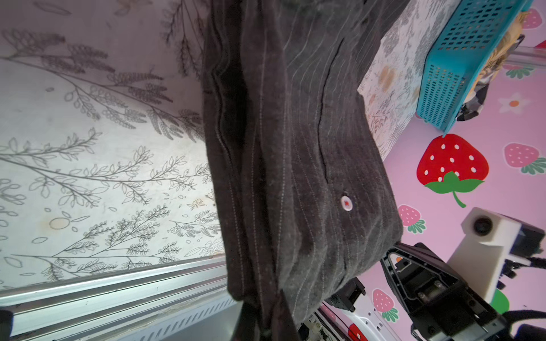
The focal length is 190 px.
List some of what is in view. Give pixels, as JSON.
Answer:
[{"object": "cloth", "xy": [295, 162]}]

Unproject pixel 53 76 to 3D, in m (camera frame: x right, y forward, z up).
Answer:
(-0.103, 0.092, 0.047)

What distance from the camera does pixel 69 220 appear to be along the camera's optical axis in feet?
0.41

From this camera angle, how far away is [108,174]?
12.8 centimetres

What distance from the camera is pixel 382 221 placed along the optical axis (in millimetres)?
173

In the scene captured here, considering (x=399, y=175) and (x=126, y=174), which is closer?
(x=126, y=174)

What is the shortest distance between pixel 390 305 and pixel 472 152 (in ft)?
1.71

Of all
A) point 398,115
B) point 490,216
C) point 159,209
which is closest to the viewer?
point 159,209

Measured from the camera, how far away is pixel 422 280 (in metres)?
0.21

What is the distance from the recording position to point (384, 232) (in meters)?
0.18

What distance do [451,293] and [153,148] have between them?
11.83 inches

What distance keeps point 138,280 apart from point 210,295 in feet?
0.47

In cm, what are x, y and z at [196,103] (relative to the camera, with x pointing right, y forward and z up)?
(-5.2, 14.4, 5.3)

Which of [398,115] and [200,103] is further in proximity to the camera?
[398,115]

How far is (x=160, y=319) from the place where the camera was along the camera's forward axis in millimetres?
242

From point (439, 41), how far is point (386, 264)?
0.50 meters

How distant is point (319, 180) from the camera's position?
0.482 ft

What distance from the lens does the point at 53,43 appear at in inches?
3.47
